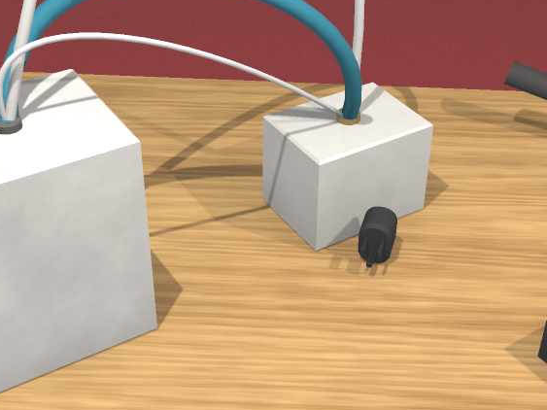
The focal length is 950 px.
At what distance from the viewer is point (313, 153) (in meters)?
0.691

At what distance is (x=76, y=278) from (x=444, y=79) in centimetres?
196.0

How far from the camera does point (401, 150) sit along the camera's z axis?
2.373 ft

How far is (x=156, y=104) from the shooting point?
0.910 m

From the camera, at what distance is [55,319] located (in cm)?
60.8

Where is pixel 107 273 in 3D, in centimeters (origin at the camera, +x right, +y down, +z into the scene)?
(-10.6, 4.4, 61.1)

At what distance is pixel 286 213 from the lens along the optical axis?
75.5cm

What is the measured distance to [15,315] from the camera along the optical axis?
0.589 m

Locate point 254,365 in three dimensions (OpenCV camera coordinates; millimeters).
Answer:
(-13, 108, 636)

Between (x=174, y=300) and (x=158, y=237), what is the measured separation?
0.247 feet

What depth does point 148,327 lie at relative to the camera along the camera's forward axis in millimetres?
657

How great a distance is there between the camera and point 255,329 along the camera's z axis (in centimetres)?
66.3

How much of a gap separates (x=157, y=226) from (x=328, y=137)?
15.7cm

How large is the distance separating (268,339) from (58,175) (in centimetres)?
19.3

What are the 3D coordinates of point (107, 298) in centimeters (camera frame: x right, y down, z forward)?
(-10.8, 6.1, 62.3)

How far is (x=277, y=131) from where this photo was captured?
723 millimetres
